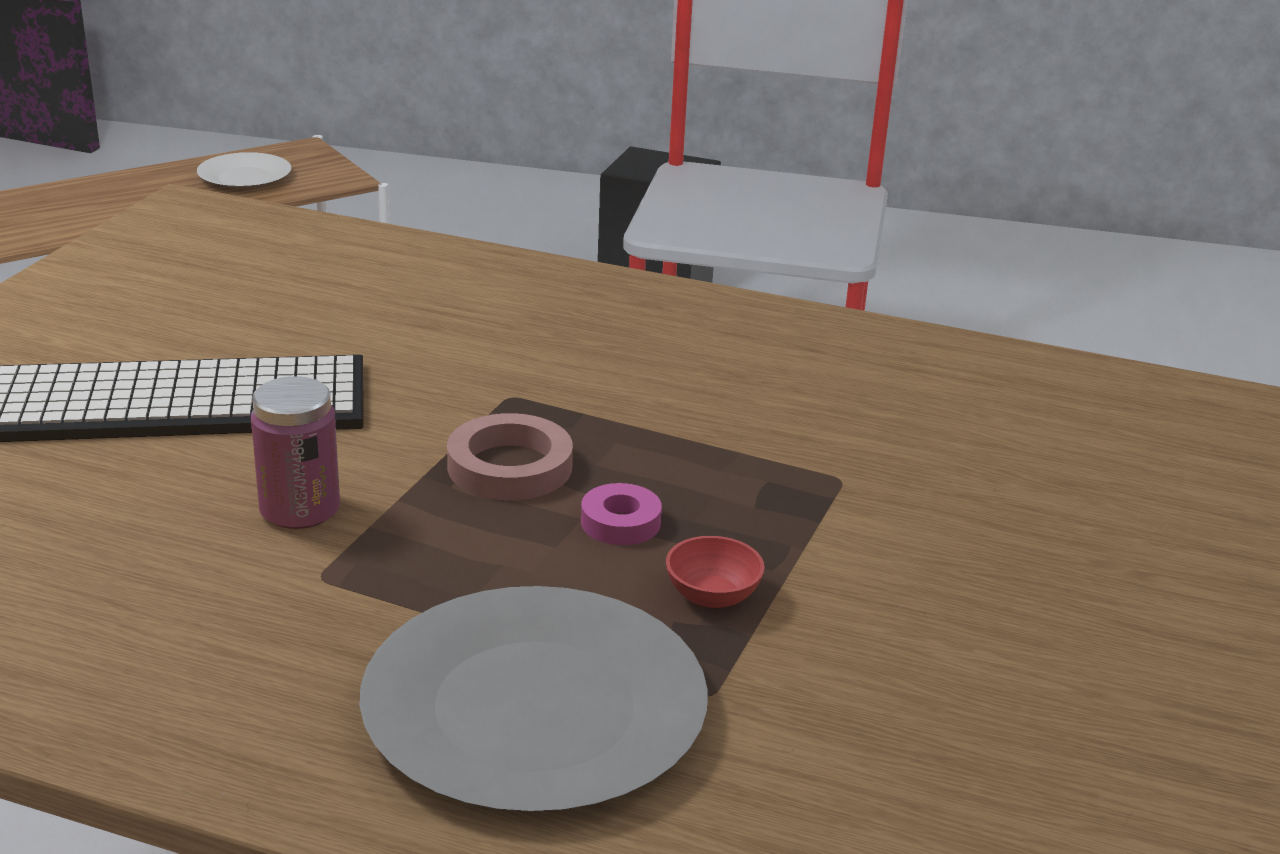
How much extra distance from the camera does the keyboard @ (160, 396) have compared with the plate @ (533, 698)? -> around 0.34 metres
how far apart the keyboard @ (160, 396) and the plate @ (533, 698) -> around 0.56 metres
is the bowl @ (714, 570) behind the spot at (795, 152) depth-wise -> no
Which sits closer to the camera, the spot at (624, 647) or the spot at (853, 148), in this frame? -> the spot at (624, 647)
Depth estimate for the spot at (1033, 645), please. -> around 1.27 metres
